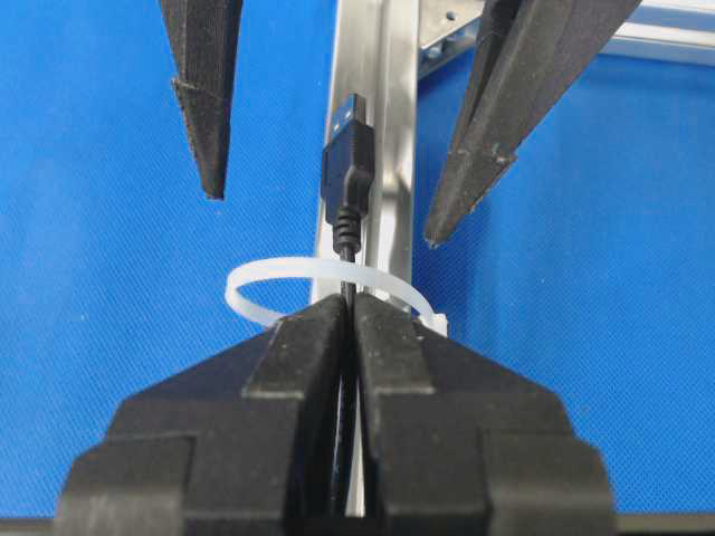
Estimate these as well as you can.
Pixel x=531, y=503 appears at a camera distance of 7.4cm.
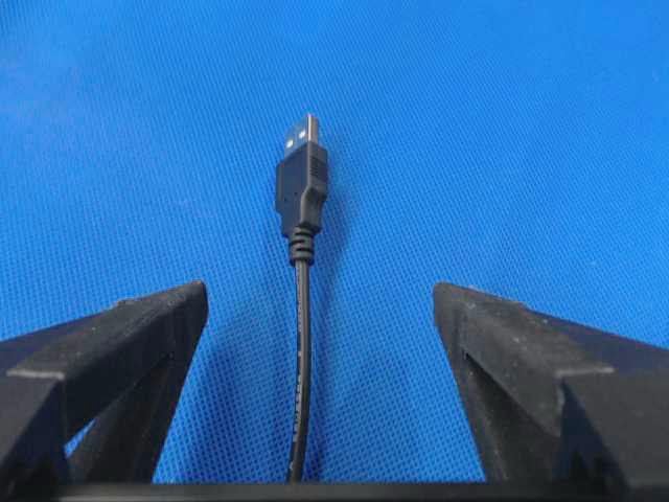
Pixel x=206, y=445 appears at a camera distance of 16.5cm.
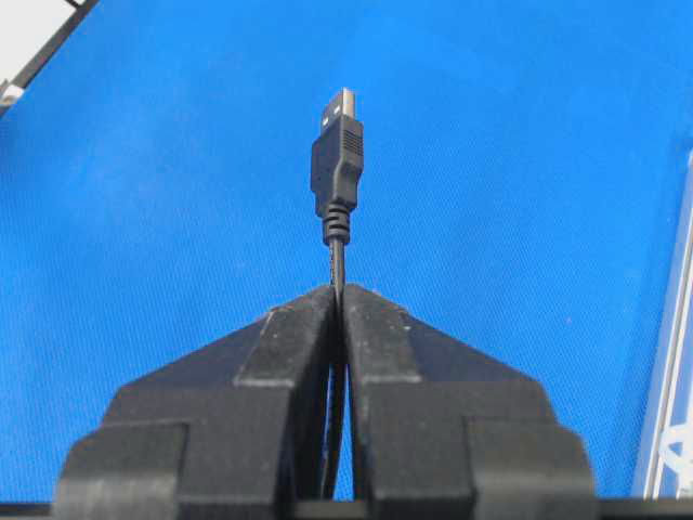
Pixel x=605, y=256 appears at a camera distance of 27.4cm.
